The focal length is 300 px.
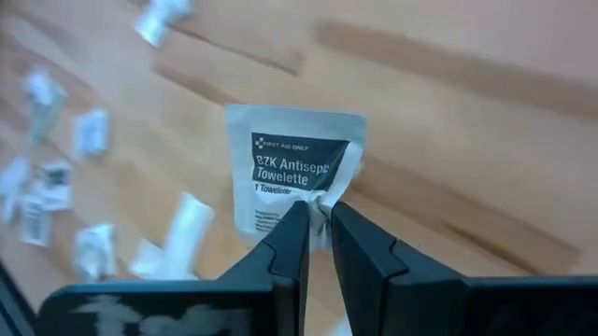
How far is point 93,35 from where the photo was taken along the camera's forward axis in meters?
0.341

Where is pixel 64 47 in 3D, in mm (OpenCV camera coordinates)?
(-286, -145, 370)

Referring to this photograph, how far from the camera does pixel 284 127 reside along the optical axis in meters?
0.109

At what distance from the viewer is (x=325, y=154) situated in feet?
0.358

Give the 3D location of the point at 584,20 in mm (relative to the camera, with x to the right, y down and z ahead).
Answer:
(139, -70, 147)

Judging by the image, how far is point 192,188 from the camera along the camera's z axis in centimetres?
25.6

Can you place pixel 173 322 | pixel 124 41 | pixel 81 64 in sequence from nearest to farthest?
1. pixel 173 322
2. pixel 124 41
3. pixel 81 64

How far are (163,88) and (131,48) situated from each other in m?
0.070

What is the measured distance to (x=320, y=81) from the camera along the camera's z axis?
0.686 ft

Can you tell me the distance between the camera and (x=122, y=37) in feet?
1.036

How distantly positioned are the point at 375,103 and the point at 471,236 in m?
0.094

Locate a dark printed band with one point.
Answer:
(294, 160)

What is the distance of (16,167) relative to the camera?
0.402 m

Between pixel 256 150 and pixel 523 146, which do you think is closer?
pixel 256 150

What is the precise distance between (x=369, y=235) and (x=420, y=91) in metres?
0.130

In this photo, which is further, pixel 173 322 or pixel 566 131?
pixel 566 131

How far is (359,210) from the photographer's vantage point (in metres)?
0.191

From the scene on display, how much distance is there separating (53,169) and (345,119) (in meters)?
0.396
